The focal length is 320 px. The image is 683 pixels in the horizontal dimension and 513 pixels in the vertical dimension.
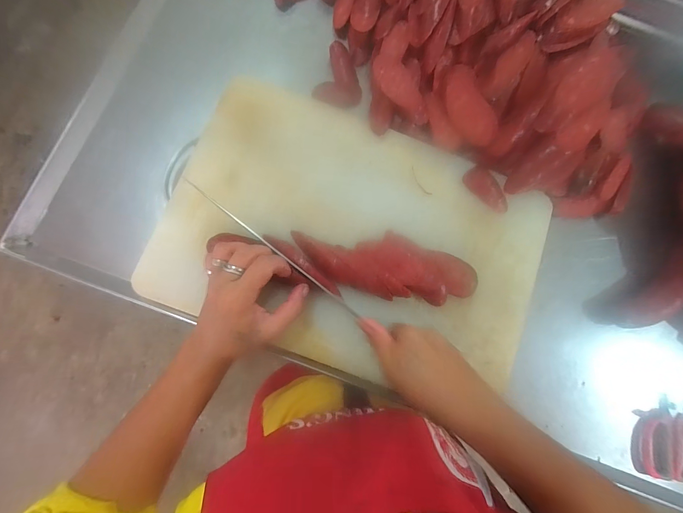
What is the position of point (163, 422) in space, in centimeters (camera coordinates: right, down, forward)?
(-16.0, 15.0, 28.8)

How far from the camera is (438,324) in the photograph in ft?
1.232

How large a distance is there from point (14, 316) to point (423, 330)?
155.9 centimetres

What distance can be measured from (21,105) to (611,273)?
77.54 inches

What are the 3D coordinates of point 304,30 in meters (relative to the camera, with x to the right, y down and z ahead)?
(-0.053, -0.318, 0.451)

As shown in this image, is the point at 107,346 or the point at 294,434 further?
the point at 107,346

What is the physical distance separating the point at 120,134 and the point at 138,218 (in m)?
0.113

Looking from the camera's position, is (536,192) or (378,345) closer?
(378,345)

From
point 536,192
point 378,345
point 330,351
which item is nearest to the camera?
point 378,345

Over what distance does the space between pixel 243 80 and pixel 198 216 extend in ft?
0.570

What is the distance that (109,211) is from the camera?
38.7 centimetres

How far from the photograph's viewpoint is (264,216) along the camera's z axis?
377 mm

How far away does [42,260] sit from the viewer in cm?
38.0

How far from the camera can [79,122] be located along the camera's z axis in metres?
0.395

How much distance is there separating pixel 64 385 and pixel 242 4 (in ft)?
4.482

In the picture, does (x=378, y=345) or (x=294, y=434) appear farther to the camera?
(x=378, y=345)

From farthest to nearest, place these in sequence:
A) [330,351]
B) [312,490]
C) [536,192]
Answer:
[536,192] → [330,351] → [312,490]

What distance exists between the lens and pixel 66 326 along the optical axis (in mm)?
1167

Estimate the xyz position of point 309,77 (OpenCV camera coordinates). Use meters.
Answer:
(-0.044, -0.246, 0.439)

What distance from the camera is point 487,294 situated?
38.2 cm

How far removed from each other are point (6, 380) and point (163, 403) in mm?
1363

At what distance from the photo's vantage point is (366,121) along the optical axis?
0.402m

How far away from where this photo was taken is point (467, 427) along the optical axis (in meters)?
0.269
